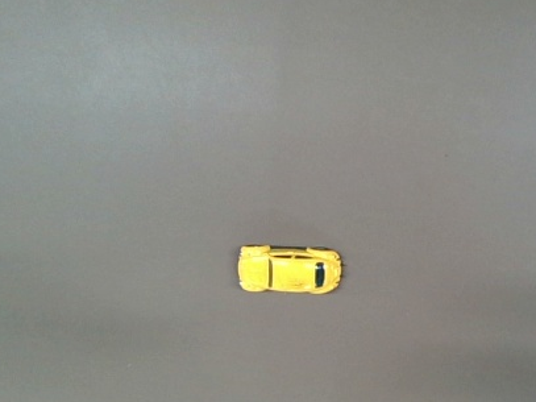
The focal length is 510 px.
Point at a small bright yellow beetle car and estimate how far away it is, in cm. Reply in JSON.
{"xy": [289, 269], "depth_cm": 51.3}
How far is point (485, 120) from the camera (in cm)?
50.3
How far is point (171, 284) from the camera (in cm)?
54.9
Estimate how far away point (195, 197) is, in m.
0.531
